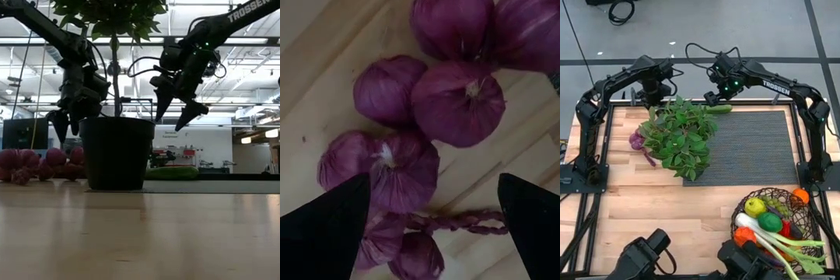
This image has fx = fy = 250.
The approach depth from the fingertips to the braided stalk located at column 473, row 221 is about 5 inches.
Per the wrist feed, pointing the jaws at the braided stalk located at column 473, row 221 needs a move down.
